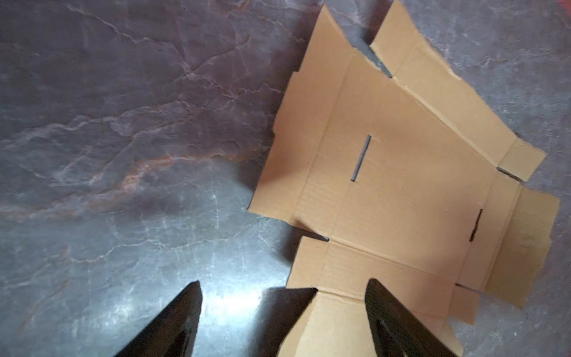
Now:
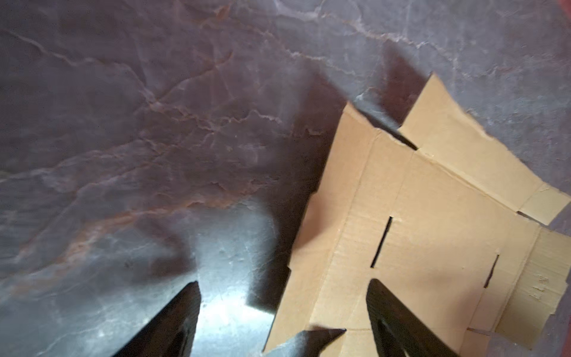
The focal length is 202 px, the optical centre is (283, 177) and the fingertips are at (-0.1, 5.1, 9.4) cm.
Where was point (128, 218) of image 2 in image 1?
[167, 161]
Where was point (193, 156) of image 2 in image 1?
[217, 117]
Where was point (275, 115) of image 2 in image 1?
[282, 89]
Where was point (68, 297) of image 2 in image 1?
[122, 217]
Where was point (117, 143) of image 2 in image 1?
[161, 102]
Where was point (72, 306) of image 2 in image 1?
[124, 224]
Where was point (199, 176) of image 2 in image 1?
[221, 133]
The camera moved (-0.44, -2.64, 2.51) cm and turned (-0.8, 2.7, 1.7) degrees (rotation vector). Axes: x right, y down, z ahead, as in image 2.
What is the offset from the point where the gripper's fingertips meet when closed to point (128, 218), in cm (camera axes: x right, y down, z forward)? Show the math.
In image 1: (167, 161)
Lens distortion: small
Corrected for the turn = (167, 161) rotated by (0.8, -2.7, -1.7) degrees = (153, 161)
Disparity in y = 161 - 218 = -57 px
Pixels from centre = 161 - 177 = -16 px
Depth = (focal length * move down - pixels from centre * move ahead) / disparity = (202 * (-2.64) - (-16) * 2.51) / (-57) = (-533.28 - (-40.16)) / (-57) = -493.12 / (-57) = 8.7 cm
Right of the camera = (x - centre x) * depth / focal length = (128 - 283) * 8.7 / 202 = -6.7 cm
Down from the camera = (y - centre y) * depth / focal length = (218 - 177) * 8.7 / 202 = 1.8 cm
Offset = (right, down, depth) - fingertips = (-6.7, 1.8, 8.7) - (-0.1, 5.1, 9.4) = (-6.6, -3.3, -0.7) cm
Is that point where the fingertips would close? no
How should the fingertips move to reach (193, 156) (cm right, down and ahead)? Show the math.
In image 1: (217, 117)
Lens distortion: small, but non-square pixels can throw off triangulation
Depth by eye ~ 10.2 cm
Right of the camera = (x - centre x) * depth / focal length = (193 - 283) * 10.2 / 202 = -4.5 cm
Down from the camera = (y - centre y) * depth / focal length = (156 - 177) * 10.2 / 202 = -1.1 cm
Offset = (right, down, depth) - fingertips = (-4.5, -1.1, 10.2) - (-0.1, 5.1, 9.4) = (-4.4, -6.2, 0.8) cm
Is that point where the fingertips would close? no
